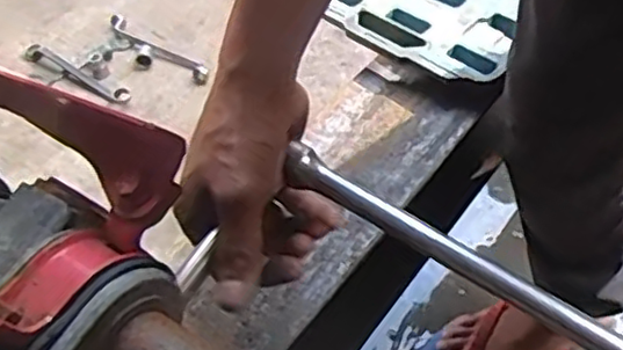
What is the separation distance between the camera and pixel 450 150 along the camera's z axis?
2.032 ft

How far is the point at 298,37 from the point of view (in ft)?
1.375

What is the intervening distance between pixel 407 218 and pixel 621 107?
231mm

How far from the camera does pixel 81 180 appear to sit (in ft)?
3.460

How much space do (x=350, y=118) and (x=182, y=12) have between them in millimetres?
764

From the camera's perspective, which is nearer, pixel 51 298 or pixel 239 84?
pixel 51 298

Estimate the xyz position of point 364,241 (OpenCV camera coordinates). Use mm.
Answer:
(43, 51, 568)

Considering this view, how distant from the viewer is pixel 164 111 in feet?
3.822

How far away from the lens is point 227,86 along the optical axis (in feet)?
1.322

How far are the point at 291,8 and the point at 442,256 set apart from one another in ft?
0.534

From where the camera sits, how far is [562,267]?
0.713 metres

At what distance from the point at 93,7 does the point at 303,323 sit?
101.7cm

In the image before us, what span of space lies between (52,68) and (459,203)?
817mm

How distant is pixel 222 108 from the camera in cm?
40.7

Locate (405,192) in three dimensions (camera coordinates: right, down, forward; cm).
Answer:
(7.9, 1.4, 59.9)

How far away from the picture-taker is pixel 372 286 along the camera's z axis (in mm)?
664

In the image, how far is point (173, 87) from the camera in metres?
1.186

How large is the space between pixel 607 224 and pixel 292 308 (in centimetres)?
33.3

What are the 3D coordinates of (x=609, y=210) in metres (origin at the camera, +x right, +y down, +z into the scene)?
(0.282, 0.033, 0.671)

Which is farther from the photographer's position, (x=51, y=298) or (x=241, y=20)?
(x=241, y=20)
